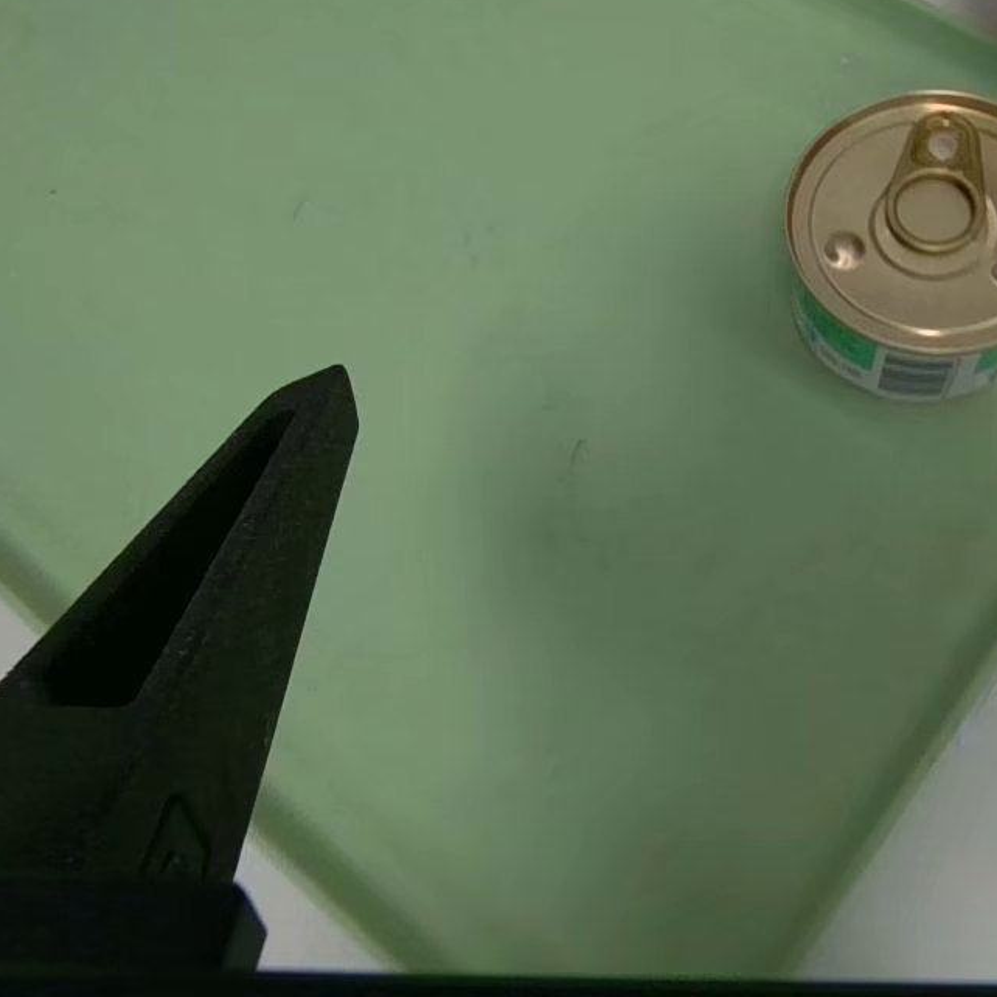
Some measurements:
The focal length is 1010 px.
Q1. If I pad the canvas so the gold pull-tab lid ends up centred, which side needs the extra padding, right or left?
A1. right

Q2. Facing the lens head-on, would the gold pull-tab lid be off to your left or right?
A2. left

